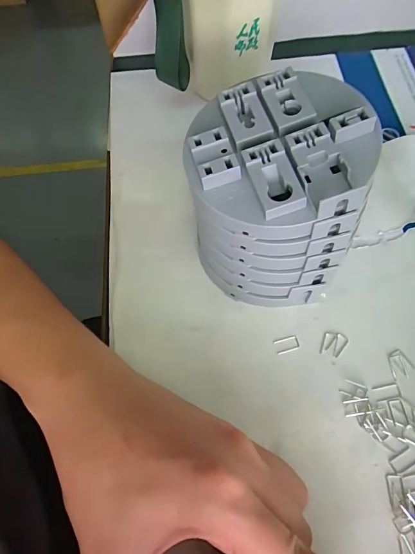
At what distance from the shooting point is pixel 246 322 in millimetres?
258

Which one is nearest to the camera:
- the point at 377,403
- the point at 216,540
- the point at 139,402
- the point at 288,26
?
the point at 216,540

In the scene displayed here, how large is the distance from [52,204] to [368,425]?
4.272 ft

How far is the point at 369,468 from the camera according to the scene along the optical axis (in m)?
0.216

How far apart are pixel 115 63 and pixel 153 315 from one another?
0.908 ft

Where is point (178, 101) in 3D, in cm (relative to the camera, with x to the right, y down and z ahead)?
(-2.7, -16.3, 35.9)

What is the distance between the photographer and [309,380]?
0.240 meters

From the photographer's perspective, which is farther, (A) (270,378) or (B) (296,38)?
(B) (296,38)

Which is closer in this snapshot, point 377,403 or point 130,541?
point 130,541

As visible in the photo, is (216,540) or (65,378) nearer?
(216,540)

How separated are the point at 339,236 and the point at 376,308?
8.5cm

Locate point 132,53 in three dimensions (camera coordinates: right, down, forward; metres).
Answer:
(-0.076, -0.228, 0.393)

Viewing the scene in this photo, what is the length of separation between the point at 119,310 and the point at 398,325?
187 mm

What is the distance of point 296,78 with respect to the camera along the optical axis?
0.212 m

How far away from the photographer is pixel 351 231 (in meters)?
0.200

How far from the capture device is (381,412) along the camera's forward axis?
228 mm

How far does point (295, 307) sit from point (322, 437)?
0.082 meters

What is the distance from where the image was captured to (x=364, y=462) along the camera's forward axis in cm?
21.7

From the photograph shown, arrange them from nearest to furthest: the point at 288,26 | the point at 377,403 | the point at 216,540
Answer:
the point at 216,540, the point at 377,403, the point at 288,26

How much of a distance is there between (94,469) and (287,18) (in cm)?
40.7

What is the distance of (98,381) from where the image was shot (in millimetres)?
189

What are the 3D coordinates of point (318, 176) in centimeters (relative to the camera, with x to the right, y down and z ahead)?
(5.7, -5.2, 19.8)

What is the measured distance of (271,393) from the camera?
9.33 inches
